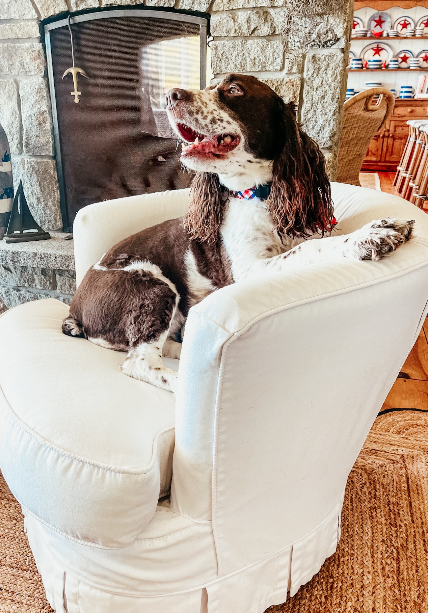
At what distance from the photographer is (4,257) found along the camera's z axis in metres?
2.65

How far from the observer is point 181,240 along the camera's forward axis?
4.96 feet

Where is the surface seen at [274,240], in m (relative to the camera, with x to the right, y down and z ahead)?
(0.16, -0.17, 1.39)

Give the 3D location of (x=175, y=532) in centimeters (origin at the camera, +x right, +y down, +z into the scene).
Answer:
(-7, 43, 98)

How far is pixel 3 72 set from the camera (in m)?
2.65

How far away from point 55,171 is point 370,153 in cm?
645

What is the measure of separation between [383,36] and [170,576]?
8786 millimetres

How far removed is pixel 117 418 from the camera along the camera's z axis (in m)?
1.04

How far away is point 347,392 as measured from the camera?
1008mm

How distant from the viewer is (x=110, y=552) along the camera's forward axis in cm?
98

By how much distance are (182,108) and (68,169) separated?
165cm

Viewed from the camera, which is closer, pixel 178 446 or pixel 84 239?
pixel 178 446

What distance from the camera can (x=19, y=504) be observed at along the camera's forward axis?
1.52 metres

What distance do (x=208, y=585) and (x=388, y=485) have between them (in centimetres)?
79

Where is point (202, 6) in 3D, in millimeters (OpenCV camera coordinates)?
(-49, -1303, 2316)

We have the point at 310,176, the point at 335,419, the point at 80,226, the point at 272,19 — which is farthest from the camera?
the point at 272,19

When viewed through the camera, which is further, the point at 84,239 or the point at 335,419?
the point at 84,239

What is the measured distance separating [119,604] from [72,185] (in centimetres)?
225

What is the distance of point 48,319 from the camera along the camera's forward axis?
5.10ft

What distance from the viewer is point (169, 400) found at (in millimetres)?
1169

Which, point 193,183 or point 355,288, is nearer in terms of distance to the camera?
point 355,288

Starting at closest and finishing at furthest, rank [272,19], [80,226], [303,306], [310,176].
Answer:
[303,306], [310,176], [80,226], [272,19]

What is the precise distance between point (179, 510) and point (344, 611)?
50 cm
